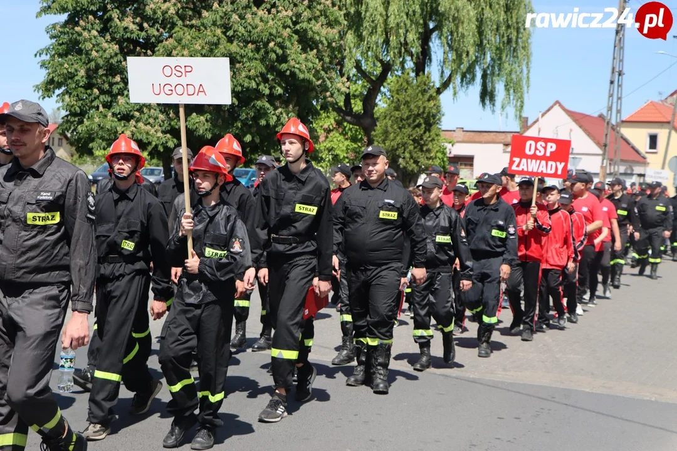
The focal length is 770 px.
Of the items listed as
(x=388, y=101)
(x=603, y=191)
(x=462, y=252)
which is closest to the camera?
(x=462, y=252)

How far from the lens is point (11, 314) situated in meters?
4.20

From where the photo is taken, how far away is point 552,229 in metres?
10.9

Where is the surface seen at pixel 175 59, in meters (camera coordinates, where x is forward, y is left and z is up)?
(6.04, 1.28, 1.30)

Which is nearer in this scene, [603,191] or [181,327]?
[181,327]

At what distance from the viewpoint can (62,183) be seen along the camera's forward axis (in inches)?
169

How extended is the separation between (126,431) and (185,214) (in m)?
1.68

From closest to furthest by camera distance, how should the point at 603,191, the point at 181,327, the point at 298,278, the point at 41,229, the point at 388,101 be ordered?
the point at 41,229, the point at 181,327, the point at 298,278, the point at 603,191, the point at 388,101

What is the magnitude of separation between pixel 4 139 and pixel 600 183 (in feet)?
38.1

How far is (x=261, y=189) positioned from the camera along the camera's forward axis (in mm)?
6402

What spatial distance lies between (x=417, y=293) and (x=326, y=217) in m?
2.10

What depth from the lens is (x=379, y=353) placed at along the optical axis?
7.11 metres

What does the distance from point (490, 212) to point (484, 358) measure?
1750 millimetres

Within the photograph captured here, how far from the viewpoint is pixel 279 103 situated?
22484 millimetres

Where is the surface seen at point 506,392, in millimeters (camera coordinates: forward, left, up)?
(7352, -1605, -1593)

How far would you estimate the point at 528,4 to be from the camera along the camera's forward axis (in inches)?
1146

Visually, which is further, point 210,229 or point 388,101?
point 388,101

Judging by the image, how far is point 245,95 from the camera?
70.3 feet

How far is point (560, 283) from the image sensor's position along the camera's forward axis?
11.0m

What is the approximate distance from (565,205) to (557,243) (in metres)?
1.04

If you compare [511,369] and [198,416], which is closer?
[198,416]

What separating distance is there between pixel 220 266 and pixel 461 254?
12.3 ft

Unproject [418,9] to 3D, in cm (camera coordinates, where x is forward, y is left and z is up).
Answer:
(2708, -281, 761)
